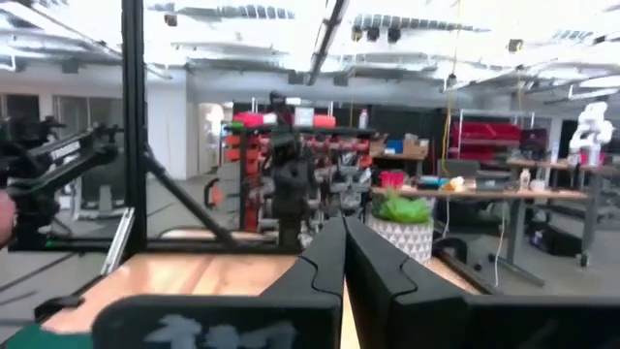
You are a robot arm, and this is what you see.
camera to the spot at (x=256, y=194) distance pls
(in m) 0.596 m
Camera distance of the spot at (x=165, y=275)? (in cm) 62.8 cm
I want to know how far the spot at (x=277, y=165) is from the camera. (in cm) 59.7 cm
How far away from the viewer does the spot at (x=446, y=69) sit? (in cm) 453.1 cm
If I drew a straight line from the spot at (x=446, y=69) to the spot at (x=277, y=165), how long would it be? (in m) 4.677 m
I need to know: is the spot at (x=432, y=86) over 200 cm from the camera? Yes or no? yes
